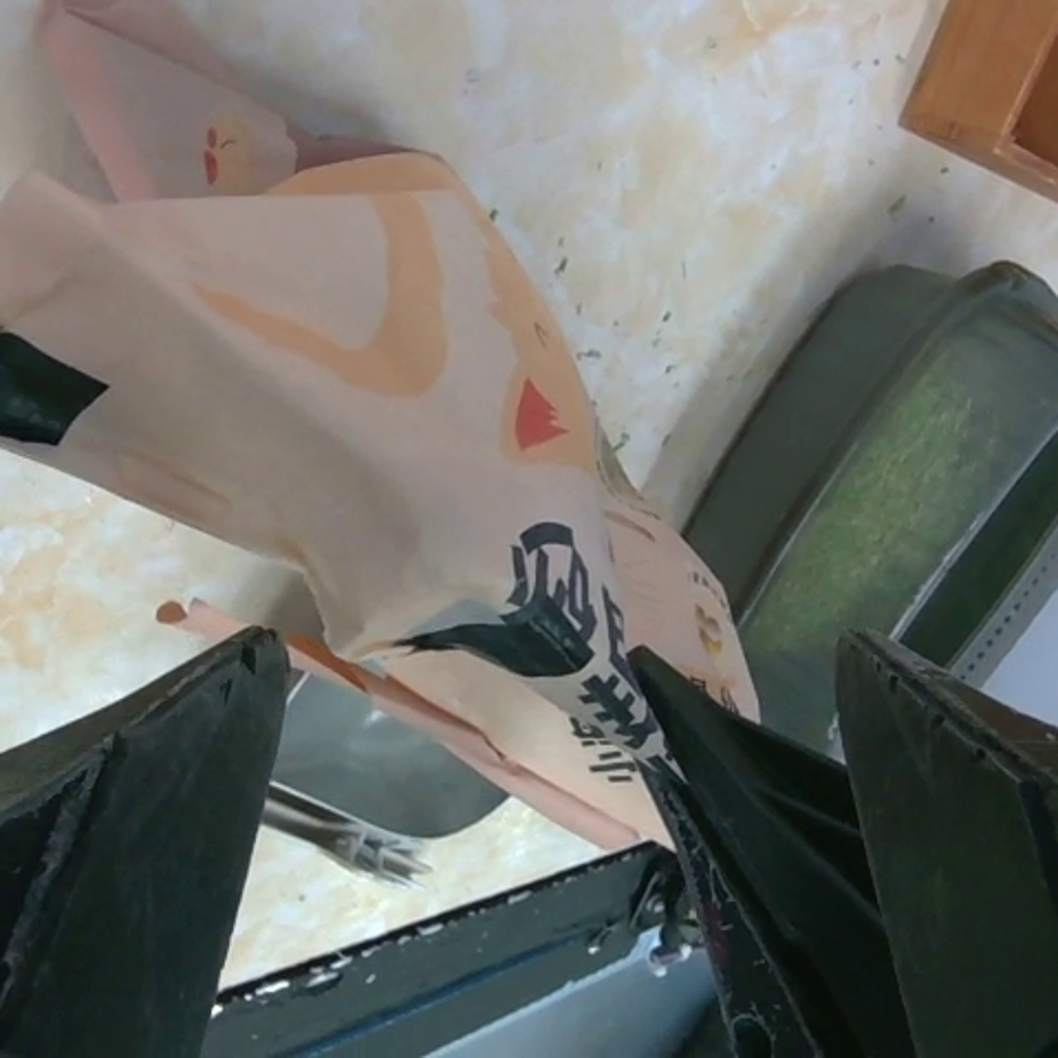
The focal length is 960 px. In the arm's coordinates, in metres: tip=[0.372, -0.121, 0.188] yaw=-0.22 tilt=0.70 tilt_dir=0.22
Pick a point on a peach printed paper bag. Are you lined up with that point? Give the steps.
Peach printed paper bag: at (252, 340)
Spot straight below the gripper: (521, 621)
Error right in the image ≈ -0.027 m
Error up in the image ≈ 0.047 m
Image right, in the arm's axes = (cos(yaw), sin(yaw)) = (cos(-0.22), sin(-0.22)) = (0.976, -0.218)
Image up, in the arm's axes = (-sin(yaw), cos(yaw)) = (0.218, 0.976)
Move = error right × image right + error up × image up = -0.027 × (0.976, -0.218) + 0.047 × (0.218, 0.976) = (-0.016, 0.052) m
New position = tip + move = (0.372, -0.121) + (-0.016, 0.052) = (0.356, -0.069) m
Length of the move = √((-0.016)² + 0.052²) = 0.054 m
Lined up (within 0.02 m)? 0.054 ≥ 0.02, so no
